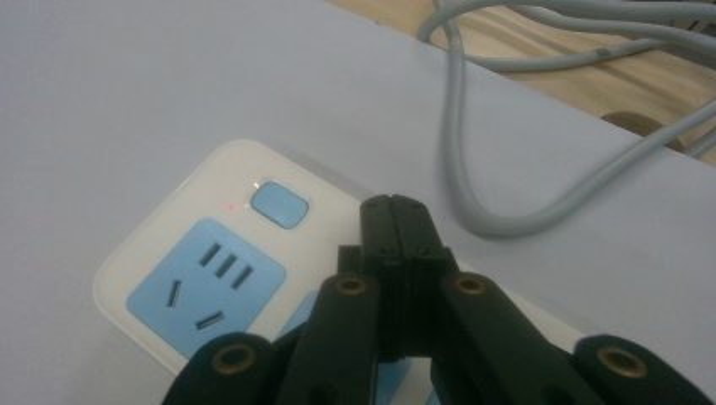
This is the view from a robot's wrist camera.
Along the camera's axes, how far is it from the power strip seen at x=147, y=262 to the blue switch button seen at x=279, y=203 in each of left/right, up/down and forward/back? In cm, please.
right 3.8, up 1.8, forward 1.0
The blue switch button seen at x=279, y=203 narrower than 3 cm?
yes
